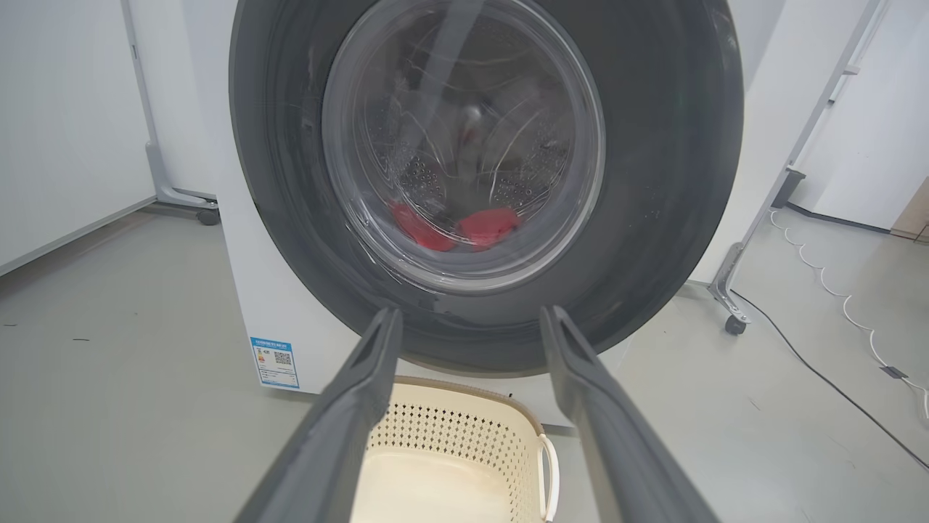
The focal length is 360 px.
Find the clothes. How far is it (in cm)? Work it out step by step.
Location: (488, 224)
Opposite edges: (468, 238), (511, 210)
Apparent span = sqrt((511 - 468)^2 + (238 - 210)^2) = 51 px
Actual span ≈ 6.7 cm
Depth = focal length * actual span / apparent span = 360 * 6.7 / 51 = 47.3 cm
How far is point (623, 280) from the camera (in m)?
0.37
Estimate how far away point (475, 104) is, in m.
0.40
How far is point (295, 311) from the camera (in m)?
0.49
